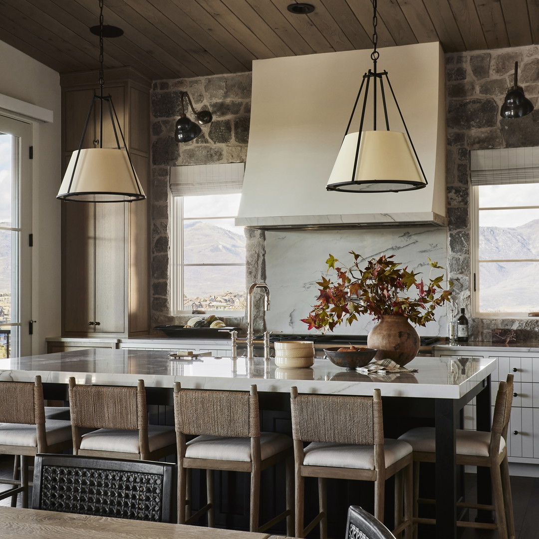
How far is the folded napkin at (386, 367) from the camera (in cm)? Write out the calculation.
Endpoints: (358, 373), (417, 369)
Actual size ≈ 25.0 cm
Size in pixels = √((417 - 358)² + (373 - 369)²) = 59 px
Focal length ≈ 670 px
Depth = focal length × actual size / size in pixels = 670 × 25.0 / 59 = 283.9 cm
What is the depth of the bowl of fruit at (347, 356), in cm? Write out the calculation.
Endpoints: (323, 350), (376, 350)
Actual size ≈ 22.8 cm
Size in pixels = 376 - 323 = 53 px
Depth = focal length × actual size / size in pixels = 670 × 22.8 / 53 = 288.2 cm
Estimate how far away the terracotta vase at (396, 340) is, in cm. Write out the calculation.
Endpoints: (367, 340), (420, 340)
Actual size ≈ 23.5 cm
Size in pixels = 420 - 367 = 53 px
Depth = focal length × actual size / size in pixels = 670 × 23.5 / 53 = 297.1 cm
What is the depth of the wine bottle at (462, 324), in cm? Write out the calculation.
Endpoints: (462, 307), (462, 341)
Actual size ≈ 24.5 cm
Size in pixels = 341 - 307 = 34 px
Depth = focal length × actual size / size in pixels = 670 × 24.5 / 34 = 482.8 cm
